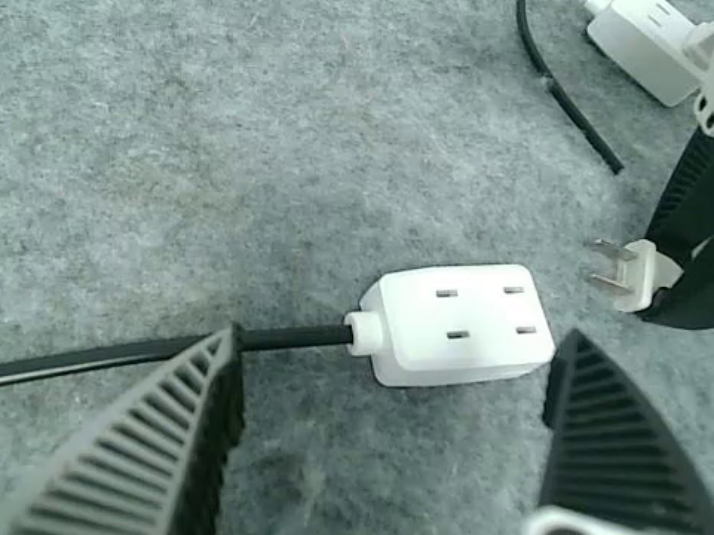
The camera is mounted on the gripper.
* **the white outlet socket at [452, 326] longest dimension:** 5.5cm
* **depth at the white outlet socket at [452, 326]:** 17.8cm
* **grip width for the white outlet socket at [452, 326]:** 3.2cm
